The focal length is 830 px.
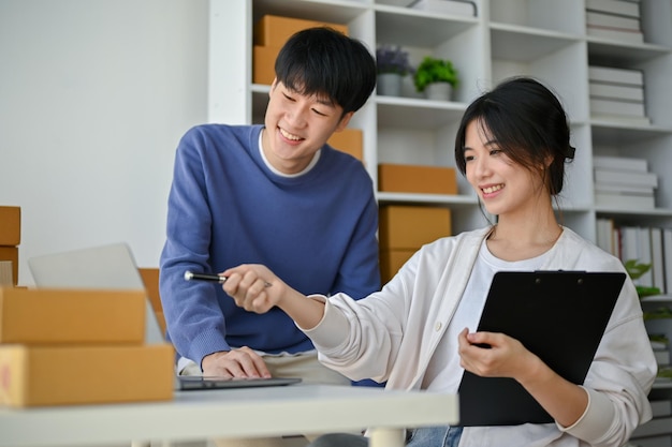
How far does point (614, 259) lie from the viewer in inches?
58.4

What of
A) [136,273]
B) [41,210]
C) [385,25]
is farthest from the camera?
[385,25]

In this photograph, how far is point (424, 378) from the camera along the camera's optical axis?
1.50 meters

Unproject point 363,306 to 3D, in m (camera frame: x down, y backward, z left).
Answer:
(0.15, -1.49, -0.05)

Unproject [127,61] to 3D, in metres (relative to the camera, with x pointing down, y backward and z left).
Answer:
(-0.57, -2.95, 0.74)

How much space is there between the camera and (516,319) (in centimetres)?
116

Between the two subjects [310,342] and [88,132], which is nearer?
[310,342]

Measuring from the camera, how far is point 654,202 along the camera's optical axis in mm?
3770

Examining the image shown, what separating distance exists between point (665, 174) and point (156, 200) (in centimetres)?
228

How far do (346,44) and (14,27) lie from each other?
4.66ft

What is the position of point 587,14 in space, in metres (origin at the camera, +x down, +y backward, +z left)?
(-0.92, -3.63, -1.10)

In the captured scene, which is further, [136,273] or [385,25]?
[385,25]

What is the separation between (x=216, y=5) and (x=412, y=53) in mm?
933

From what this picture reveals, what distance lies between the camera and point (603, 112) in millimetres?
3627

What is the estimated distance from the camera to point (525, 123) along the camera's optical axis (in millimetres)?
1520

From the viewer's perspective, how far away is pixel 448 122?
11.3 feet

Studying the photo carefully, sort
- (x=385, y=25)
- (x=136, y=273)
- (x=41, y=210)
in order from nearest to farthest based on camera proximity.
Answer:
(x=136, y=273) < (x=41, y=210) < (x=385, y=25)

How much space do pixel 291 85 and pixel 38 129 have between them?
4.15ft

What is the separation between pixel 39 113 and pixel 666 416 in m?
2.65

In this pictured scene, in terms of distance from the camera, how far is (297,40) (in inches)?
75.2

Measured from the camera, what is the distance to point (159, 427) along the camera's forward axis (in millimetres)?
679

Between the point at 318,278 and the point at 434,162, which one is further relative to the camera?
the point at 434,162

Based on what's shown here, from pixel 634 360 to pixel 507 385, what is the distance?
0.29 m
